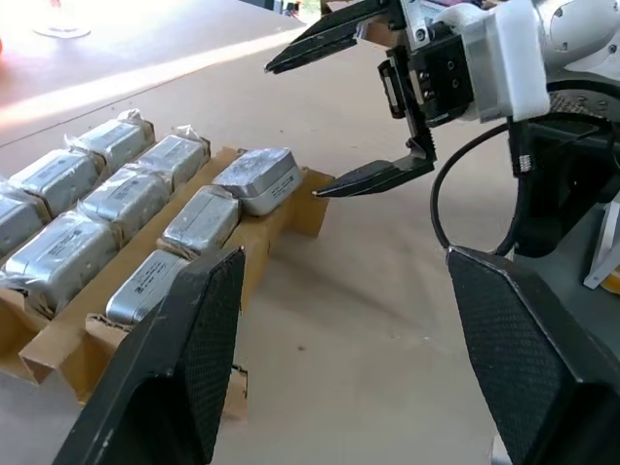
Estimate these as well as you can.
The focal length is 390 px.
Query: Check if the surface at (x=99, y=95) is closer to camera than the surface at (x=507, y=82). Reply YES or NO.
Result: NO
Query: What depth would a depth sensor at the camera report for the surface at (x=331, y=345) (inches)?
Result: roughly 8.1 inches
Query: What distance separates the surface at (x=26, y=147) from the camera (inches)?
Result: roughly 11.2 inches
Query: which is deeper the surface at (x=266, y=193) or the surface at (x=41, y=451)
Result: the surface at (x=266, y=193)
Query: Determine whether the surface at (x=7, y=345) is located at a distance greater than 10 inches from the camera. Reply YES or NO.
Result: NO
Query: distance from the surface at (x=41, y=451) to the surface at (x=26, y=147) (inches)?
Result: roughly 9.1 inches
